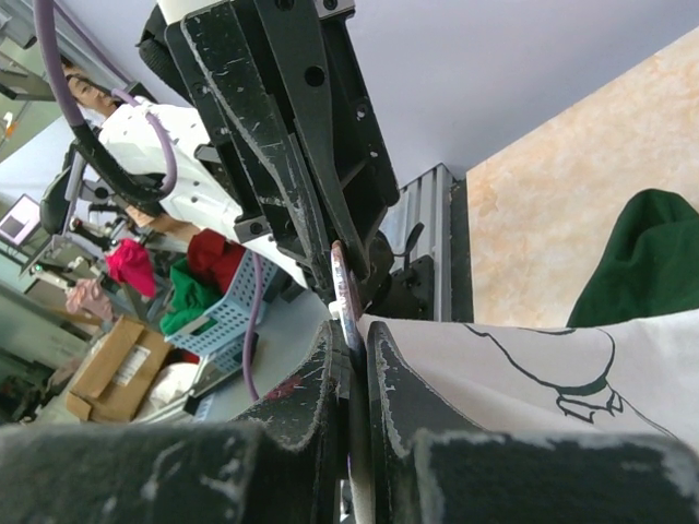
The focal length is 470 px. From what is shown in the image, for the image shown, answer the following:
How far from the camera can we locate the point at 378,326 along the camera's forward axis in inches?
5.31

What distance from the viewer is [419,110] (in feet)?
2.288

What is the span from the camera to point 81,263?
3212 millimetres

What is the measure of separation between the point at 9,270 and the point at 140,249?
240.6 cm

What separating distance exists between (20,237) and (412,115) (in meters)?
3.503

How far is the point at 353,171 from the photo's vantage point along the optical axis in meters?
0.192

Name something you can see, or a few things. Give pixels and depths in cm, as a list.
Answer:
- brooch [339,273]: 13.9 cm

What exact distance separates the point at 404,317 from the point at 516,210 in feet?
0.603

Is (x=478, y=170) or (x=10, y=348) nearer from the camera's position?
(x=478, y=170)

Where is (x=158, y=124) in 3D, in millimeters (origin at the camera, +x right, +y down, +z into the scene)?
(-167, -120, 423)

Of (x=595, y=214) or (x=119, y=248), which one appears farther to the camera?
(x=119, y=248)

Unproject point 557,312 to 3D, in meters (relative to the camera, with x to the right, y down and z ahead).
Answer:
(0.186, 0.045, 0.411)

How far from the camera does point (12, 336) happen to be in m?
4.777

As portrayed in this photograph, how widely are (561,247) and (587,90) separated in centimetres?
30.8

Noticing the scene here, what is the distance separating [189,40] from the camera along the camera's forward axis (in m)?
0.184

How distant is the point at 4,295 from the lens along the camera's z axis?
4.628 m

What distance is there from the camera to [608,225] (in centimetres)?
42.8

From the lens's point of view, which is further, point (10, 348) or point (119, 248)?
point (10, 348)
